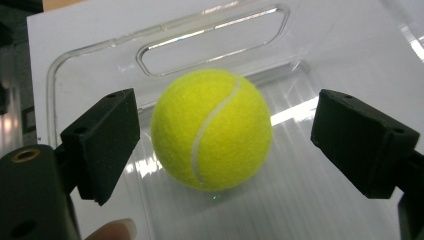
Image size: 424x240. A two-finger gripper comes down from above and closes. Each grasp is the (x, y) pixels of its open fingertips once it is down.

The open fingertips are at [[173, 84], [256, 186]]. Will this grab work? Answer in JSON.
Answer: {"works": false, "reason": "blocked"}

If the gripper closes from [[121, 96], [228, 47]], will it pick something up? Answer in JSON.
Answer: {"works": false, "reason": "misses"}

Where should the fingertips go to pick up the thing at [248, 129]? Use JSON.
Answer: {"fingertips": [[144, 145], [278, 117]]}

